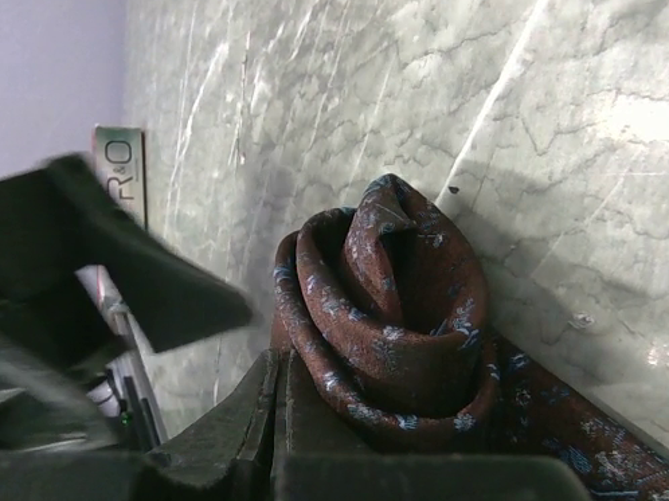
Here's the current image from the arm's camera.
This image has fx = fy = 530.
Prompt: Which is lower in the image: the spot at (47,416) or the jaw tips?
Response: the spot at (47,416)

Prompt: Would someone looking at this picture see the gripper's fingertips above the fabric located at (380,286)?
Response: no

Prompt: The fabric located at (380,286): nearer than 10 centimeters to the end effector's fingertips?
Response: yes

